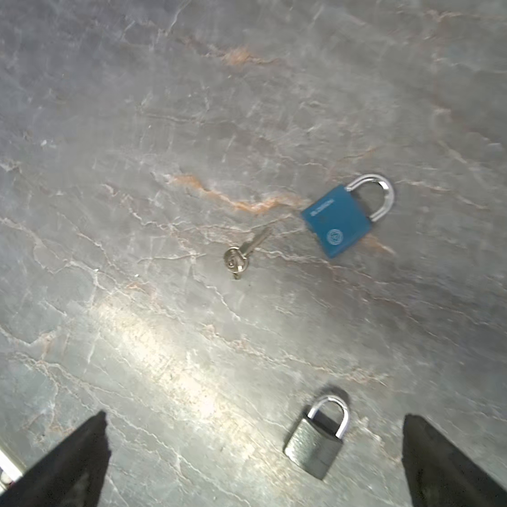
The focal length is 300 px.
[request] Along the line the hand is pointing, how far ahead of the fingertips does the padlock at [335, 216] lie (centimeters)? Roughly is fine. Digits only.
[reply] 14
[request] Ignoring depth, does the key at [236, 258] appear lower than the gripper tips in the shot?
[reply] no
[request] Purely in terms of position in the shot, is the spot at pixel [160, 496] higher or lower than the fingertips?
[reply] lower
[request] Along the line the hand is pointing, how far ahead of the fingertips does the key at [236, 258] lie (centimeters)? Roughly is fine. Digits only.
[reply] 15
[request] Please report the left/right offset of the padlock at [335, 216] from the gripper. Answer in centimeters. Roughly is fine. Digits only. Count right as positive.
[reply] 6
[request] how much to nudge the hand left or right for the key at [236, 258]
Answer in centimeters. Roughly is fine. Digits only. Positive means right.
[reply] -1
